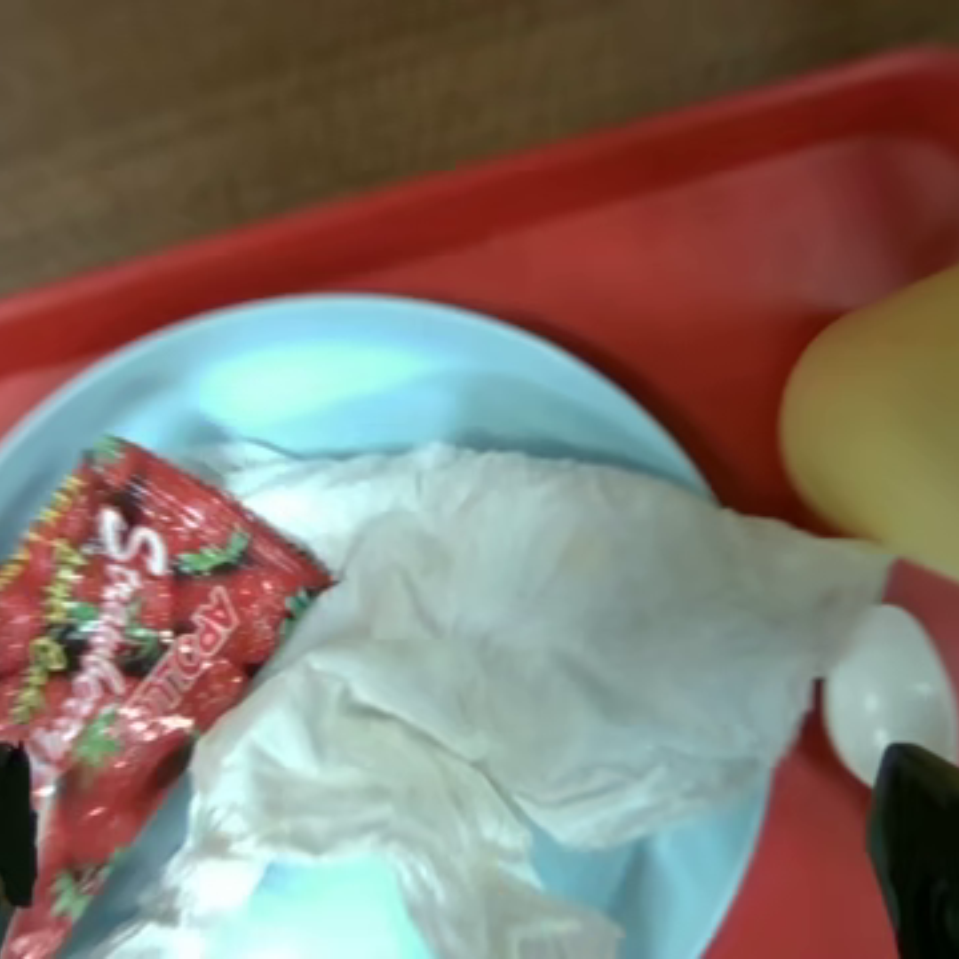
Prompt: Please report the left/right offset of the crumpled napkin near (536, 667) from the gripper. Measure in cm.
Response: For the crumpled napkin near (536, 667): 1.7 centimeters right.

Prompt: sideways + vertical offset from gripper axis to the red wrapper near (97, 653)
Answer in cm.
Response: It's 7.2 centimeters left and 3.5 centimeters down in the gripper's frame.

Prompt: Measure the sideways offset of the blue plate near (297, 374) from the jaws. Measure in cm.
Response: Something like 3.5 centimeters left.

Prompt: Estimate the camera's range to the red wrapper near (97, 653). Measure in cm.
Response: Its depth is about 17.4 centimeters.

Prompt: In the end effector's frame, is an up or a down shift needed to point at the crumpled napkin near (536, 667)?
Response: It's down.

